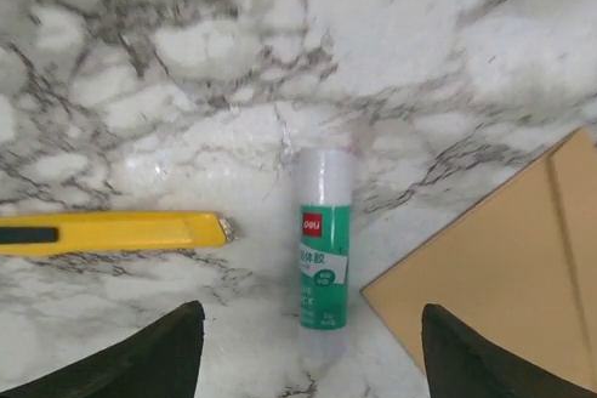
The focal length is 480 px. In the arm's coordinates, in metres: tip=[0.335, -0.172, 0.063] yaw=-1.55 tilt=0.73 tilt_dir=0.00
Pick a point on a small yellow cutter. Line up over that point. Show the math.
Small yellow cutter: at (43, 236)
Spot straight below the gripper: (314, 292)
Gap right in the picture ≈ -0.106 m
Gap up in the picture ≈ 0.020 m
Picture right, in the arm's axes = (cos(yaw), sin(yaw)) = (cos(-1.55), sin(-1.55)) = (0.021, -1.000)
Picture up, in the arm's axes = (-sin(yaw), cos(yaw)) = (1.000, 0.021)
Move = gap right × picture right + gap up × picture up = -0.106 × (0.021, -1.000) + 0.020 × (1.000, 0.021) = (0.018, 0.106) m
Target = tip + move = (0.335, -0.172) + (0.018, 0.106) = (0.353, -0.066) m
Distance to move = √(0.018² + 0.106²) = 0.108 m
Lined up to begin with (within 0.02 m)? 0.108 ≥ 0.02, so no
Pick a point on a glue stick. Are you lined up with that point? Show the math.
Glue stick: at (325, 169)
Spot straight below the gripper: (314, 292)
Gap right in the picture ≈ 0.004 m
Gap up in the picture ≈ 0.046 m
Picture right, in the arm's axes = (cos(yaw), sin(yaw)) = (cos(-1.55), sin(-1.55)) = (0.021, -1.000)
Picture up, in the arm's axes = (-sin(yaw), cos(yaw)) = (1.000, 0.021)
Move = gap right × picture right + gap up × picture up = 0.004 × (0.021, -1.000) + 0.046 × (1.000, 0.021) = (0.046, -0.003) m
Target = tip + move = (0.335, -0.172) + (0.046, -0.003) = (0.381, -0.175) m
Distance to move = √(0.046² + (-0.003)²) = 0.046 m
Lined up (within 0.02 m)? 0.046 ≥ 0.02, so no
